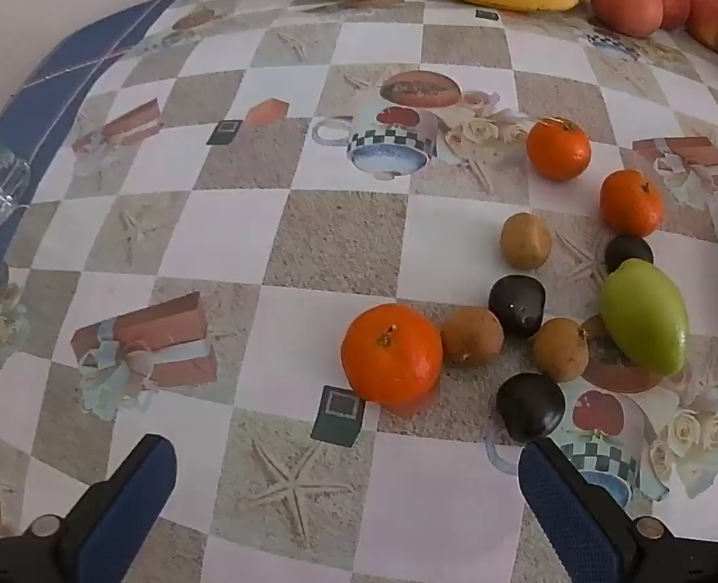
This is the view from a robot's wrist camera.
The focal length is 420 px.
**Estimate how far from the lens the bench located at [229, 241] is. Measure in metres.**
Its depth is about 0.217 m.

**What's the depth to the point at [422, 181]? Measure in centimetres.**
About 21.9 cm from the camera.

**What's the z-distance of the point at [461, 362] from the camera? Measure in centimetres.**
16.2 cm, roughly.

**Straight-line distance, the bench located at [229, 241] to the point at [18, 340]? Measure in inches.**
Close to 6.8 in.

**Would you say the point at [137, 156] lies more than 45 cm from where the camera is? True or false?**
false

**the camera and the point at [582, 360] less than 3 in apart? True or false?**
false

